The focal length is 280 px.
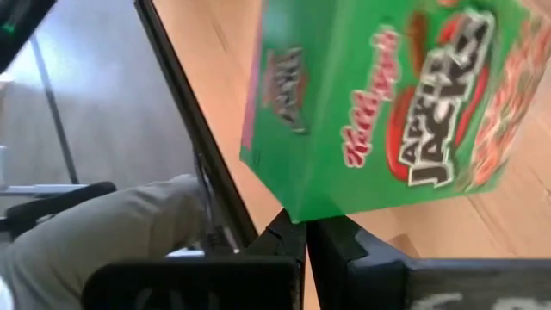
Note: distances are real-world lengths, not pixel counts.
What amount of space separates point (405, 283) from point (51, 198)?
2.634 feet

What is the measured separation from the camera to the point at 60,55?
1.689 meters

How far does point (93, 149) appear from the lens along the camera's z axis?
4.879 ft

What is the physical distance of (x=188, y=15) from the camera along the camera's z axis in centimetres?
26.3

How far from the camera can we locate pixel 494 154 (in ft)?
0.380

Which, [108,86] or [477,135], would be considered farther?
[108,86]

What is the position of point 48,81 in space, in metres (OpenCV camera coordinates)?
(-1.444, -0.463, 1.723)

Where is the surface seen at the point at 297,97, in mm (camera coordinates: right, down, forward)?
(5, -16, 78)

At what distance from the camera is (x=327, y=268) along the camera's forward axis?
73mm

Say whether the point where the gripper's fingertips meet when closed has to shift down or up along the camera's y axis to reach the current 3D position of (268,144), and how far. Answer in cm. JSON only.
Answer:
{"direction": "up", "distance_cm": 2.2}

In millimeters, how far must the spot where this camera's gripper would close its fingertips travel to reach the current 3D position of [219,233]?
128

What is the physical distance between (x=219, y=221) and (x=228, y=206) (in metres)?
0.015

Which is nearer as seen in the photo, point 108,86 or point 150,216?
point 150,216

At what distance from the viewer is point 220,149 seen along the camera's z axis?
0.774 ft

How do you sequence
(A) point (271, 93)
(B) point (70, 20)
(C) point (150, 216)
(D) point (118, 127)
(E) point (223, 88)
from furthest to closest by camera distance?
(B) point (70, 20), (D) point (118, 127), (C) point (150, 216), (E) point (223, 88), (A) point (271, 93)

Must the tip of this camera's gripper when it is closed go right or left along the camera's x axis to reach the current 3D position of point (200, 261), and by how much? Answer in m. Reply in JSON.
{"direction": "left", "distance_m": 0.021}

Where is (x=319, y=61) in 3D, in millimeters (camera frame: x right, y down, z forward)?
(10, -24, 71)

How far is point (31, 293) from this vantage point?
518 mm

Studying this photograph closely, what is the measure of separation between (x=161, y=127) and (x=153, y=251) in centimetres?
83.1

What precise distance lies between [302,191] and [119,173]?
5.053 feet

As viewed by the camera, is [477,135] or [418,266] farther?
[477,135]

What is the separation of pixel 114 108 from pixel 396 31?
1651 millimetres

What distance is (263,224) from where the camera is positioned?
214 mm

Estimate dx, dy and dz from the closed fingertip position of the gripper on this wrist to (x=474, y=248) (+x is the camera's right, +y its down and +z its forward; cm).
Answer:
(9.9, 3.4, 4.8)

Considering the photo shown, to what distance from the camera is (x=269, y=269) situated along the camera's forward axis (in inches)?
1.39

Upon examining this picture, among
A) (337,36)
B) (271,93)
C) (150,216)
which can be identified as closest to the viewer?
(337,36)

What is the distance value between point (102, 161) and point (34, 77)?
36.81 inches
